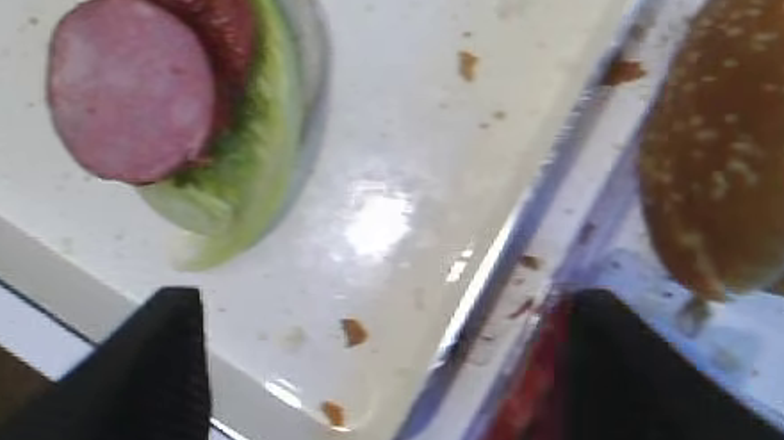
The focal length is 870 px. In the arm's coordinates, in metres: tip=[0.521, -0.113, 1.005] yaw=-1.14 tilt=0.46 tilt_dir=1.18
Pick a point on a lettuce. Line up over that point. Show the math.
Lettuce: pixel (227, 200)
Going straight down, the gripper lands at: (557, 188)
Gap right in the image ≈ -0.112 m
Gap up in the image ≈ -0.006 m
Image right, in the arm's axes = (cos(yaw), sin(yaw)) = (cos(-1.14), sin(-1.14)) = (0.418, -0.909)
Image up, in the arm's axes = (-sin(yaw), cos(yaw)) = (0.909, 0.418)
Move = gap right * image right + gap up * image up = -0.112 * (0.418, -0.909) + (-0.006) * (0.909, 0.418) = (-0.052, 0.099) m
Goal = tip + move = (0.521, -0.113) + (-0.052, 0.099) = (0.469, -0.014) m
Distance to move = sqrt((-0.052)^2 + 0.099^2) = 0.112 m
Lined up already (within 0.02 m)? 0.112 >= 0.02, so no
